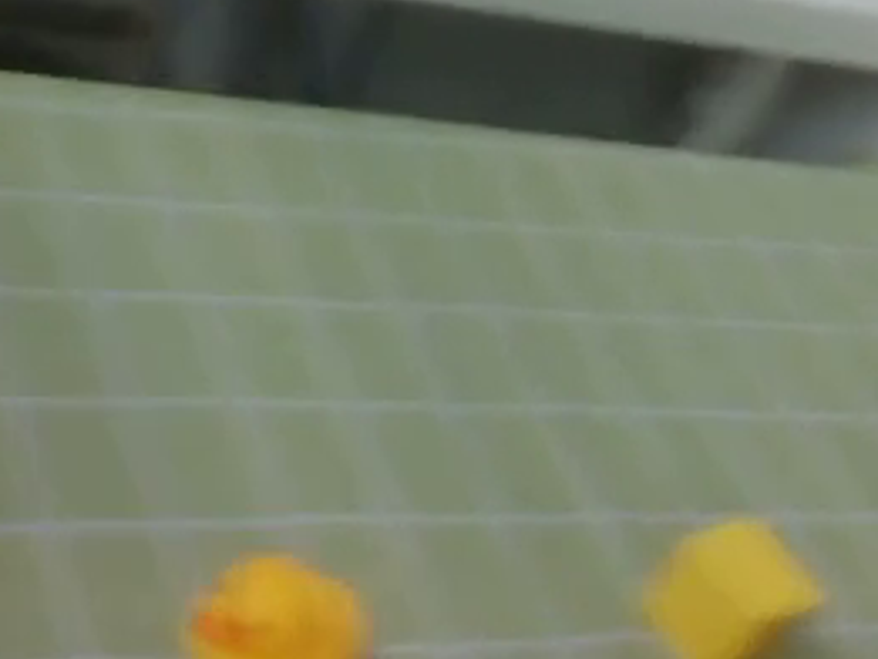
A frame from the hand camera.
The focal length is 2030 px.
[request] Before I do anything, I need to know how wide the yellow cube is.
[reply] Probably around 4.9 cm.
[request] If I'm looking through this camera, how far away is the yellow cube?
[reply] Maybe 62.9 cm.
